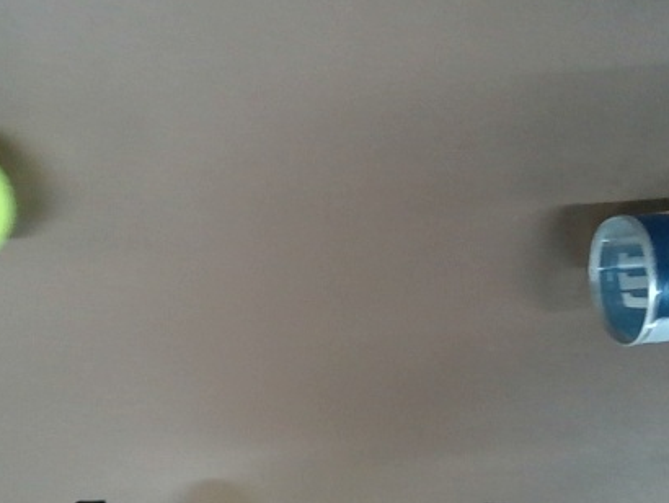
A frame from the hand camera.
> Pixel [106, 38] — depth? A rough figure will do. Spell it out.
thirty-three centimetres
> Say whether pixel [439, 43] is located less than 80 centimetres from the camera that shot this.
yes
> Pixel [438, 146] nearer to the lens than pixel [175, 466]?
yes
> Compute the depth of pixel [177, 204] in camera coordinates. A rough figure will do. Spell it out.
thirty-seven centimetres
